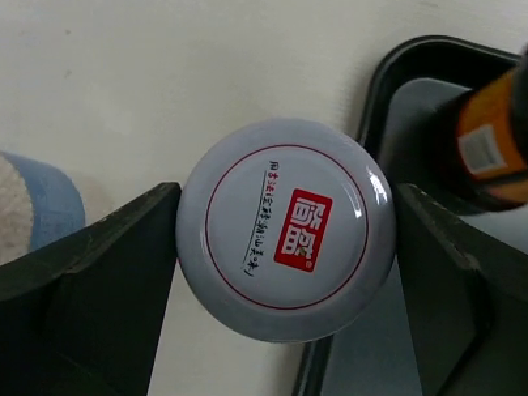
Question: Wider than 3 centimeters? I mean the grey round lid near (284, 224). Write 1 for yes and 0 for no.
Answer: 1

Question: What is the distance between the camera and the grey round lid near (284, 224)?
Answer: ~13.6 centimeters

